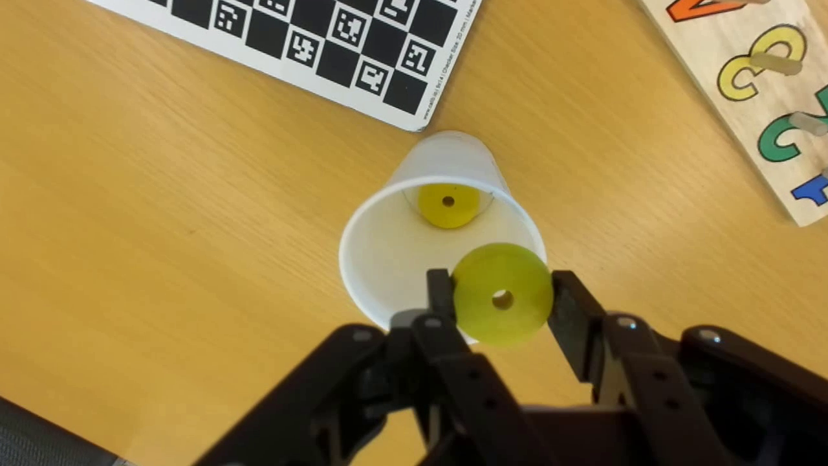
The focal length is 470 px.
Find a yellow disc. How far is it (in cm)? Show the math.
Location: (501, 274)
Edges: (499, 243), (506, 343)
Size in pixels = √((506 - 499)² + (343 - 243)²) = 100 px
Real size ≈ 3.4 cm
Distance = focal length × real size / size in pixels = 470 × 3.4 / 100 = 16.0 cm
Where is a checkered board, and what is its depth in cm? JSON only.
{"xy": [366, 52], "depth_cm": 25.6}
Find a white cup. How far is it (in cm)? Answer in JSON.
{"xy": [395, 246], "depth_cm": 25.4}
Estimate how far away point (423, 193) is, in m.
0.277
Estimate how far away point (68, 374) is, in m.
0.431
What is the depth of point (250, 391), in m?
0.417
